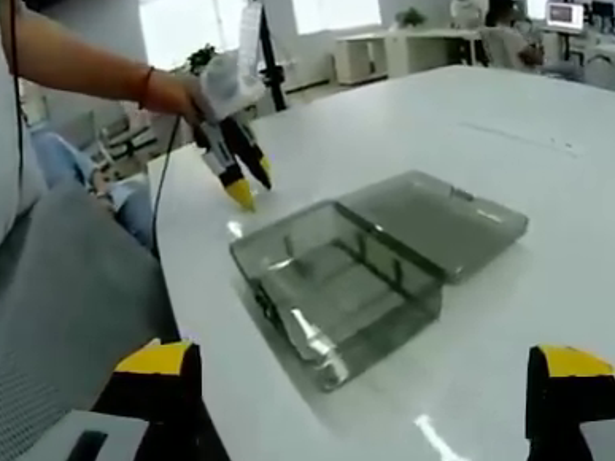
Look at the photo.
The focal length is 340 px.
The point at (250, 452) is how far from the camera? 0.188 m.
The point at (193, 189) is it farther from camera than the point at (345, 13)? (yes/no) no
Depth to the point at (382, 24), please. Somewhere near 4.987 m.
